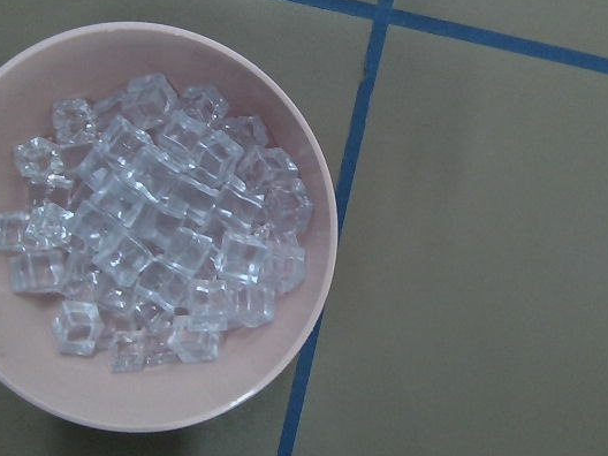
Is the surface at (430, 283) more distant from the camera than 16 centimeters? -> Yes.
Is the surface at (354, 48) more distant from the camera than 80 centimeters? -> No.
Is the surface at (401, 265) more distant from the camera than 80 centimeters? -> No.
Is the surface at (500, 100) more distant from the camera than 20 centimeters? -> Yes.
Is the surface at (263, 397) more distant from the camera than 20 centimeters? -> Yes.
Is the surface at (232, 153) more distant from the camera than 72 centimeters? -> No.
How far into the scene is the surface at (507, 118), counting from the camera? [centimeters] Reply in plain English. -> Approximately 36.2 centimeters.
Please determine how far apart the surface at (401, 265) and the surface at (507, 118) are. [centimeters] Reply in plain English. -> ~12.1 centimeters
